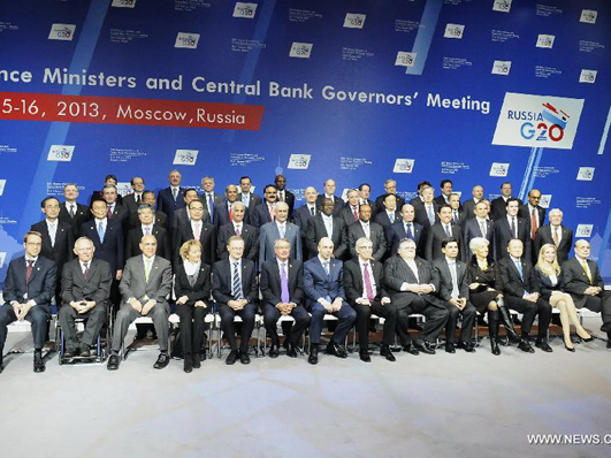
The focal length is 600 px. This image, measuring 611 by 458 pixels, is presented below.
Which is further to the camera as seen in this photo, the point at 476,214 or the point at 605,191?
the point at 605,191

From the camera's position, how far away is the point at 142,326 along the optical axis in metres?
6.35

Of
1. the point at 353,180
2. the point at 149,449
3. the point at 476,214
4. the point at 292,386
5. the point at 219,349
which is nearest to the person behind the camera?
the point at 149,449

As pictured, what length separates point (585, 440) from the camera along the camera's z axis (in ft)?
12.3

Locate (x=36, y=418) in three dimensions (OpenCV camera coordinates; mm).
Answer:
(-1805, 1269, 4012)

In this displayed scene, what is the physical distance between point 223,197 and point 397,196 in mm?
2327

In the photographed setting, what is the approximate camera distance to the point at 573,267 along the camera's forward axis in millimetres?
6600

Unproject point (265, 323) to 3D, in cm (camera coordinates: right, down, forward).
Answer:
(-38, 89, 563)

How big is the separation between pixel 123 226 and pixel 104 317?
1520 millimetres

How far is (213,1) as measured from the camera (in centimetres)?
826

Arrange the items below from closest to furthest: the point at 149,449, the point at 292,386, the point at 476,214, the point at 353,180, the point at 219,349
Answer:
the point at 149,449 < the point at 292,386 < the point at 219,349 < the point at 476,214 < the point at 353,180

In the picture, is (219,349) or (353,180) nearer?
(219,349)

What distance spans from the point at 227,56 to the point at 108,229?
10.8 feet

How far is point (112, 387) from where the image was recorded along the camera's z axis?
4.71m

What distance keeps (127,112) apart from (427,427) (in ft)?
19.5

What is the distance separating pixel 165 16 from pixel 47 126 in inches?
84.3

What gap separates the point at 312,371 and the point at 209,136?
4.25 metres

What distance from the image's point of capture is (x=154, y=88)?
8.13m

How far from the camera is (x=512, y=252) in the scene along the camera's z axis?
643cm

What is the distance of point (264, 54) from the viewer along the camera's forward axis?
8.45 m

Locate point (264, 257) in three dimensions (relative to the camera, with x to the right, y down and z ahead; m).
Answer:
(-0.44, 0.30, 6.38)

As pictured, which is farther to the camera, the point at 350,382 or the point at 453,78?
the point at 453,78

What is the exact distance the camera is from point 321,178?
28.5 ft
